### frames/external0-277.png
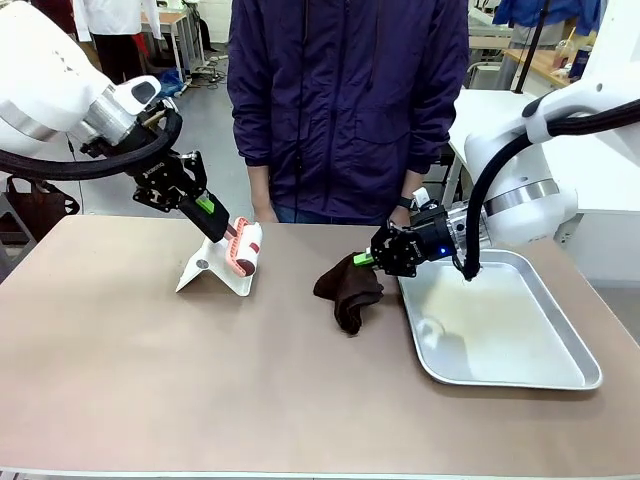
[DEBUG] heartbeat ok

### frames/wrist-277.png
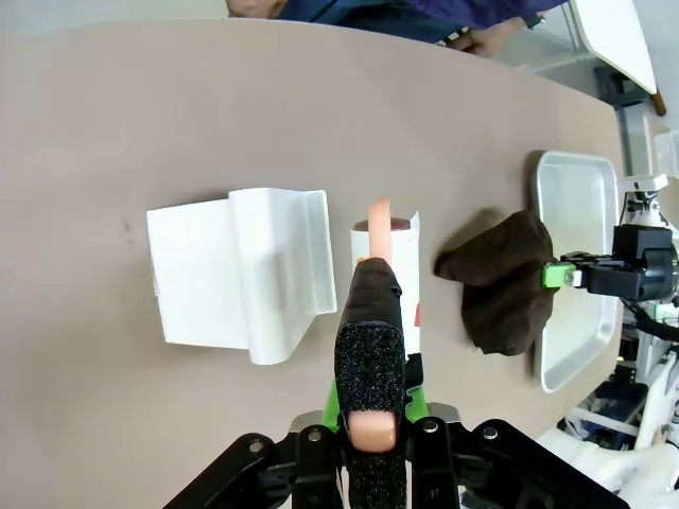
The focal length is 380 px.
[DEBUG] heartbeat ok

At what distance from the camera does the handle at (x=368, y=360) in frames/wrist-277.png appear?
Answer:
about 3.8in
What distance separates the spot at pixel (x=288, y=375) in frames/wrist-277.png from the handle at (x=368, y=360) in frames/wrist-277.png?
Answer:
about 10.0in
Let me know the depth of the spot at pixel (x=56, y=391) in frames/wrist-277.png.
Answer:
about 9.3in
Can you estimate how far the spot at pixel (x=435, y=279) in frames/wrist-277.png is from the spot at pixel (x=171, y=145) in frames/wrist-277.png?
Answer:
about 11.5in
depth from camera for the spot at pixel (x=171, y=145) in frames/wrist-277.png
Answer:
about 10.6in
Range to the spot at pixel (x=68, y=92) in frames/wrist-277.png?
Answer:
about 8.7in
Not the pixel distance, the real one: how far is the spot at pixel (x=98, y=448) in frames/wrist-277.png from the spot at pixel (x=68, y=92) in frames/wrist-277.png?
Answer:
about 11.3in
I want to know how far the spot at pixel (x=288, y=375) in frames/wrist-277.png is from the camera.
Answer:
about 13.1in
